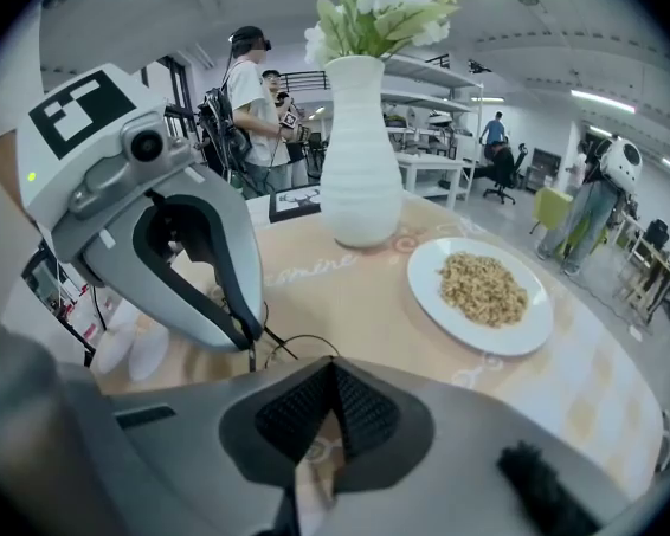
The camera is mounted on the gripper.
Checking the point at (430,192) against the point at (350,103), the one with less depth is the point at (350,103).
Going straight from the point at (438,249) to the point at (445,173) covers 128.6 inches.
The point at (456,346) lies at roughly 4.4 inches from the camera.
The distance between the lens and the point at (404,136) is 66.6 inches.
